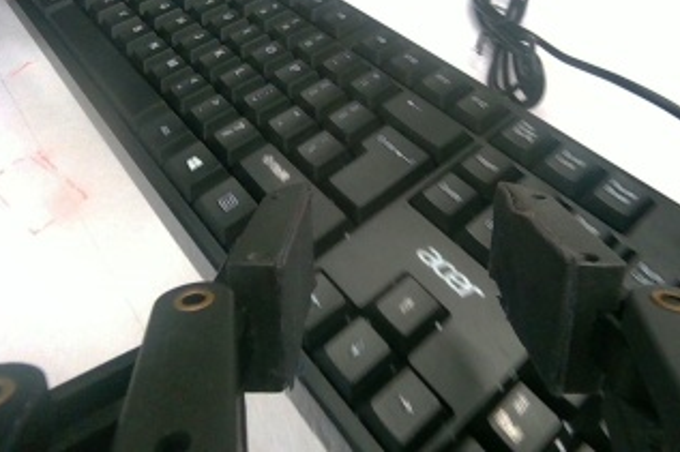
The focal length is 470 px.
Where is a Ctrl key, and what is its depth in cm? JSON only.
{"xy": [224, 206], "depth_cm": 15.8}
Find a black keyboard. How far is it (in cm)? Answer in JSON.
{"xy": [260, 93], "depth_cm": 19.1}
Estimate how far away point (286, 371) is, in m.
0.08
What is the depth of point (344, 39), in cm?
21.6
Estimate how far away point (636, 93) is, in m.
0.15
